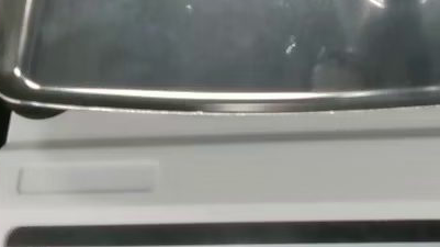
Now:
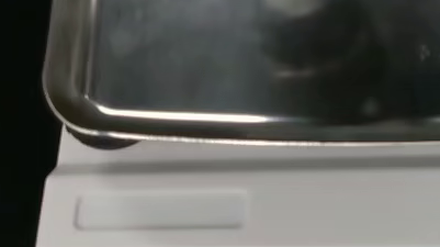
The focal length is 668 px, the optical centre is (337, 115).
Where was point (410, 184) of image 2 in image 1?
[296, 153]
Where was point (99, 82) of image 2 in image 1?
[30, 63]
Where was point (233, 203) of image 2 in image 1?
[148, 171]
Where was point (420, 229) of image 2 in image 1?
[302, 190]
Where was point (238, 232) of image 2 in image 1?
[151, 194]
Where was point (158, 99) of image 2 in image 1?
[79, 81]
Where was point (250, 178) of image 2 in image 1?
[164, 150]
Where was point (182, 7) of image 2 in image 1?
[103, 5]
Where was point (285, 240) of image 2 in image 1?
[190, 201]
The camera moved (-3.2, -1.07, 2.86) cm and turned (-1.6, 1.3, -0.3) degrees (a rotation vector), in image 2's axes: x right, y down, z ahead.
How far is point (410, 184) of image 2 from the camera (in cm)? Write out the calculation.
Match in image 1: (296, 153)
Lens distortion: small
Without the rotation = (296, 153) rotated by (1.6, -1.3, 0.3) degrees = (281, 134)
Parallax in x = 281 - 410 = -129 px
Pixels from centre = 281 - 337 = -56 px
Depth = (focal length * move right - pixels from centre * move ahead) / parallax = (668 * (-3.2) - (-56) * 2.86) / (-129) = (-2137.6 - (-160.16)) / (-129) = -1977.44 / (-129) = 15.3 cm
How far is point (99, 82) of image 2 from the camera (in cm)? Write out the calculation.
Match in image 1: (30, 63)
Lens distortion: small
Without the rotation = (30, 63) rotated by (1.6, -1.3, 0.3) degrees = (11, 42)
Parallax in x = 11 - 99 = -88 px
Pixels from centre = 11 - 337 = -326 px
Depth = (focal length * move right - pixels from centre * move ahead) / parallax = (668 * (-3.2) - (-326) * 2.86) / (-88) = (-2137.6 - (-932.36)) / (-88) = -1205.24 / (-88) = 13.7 cm
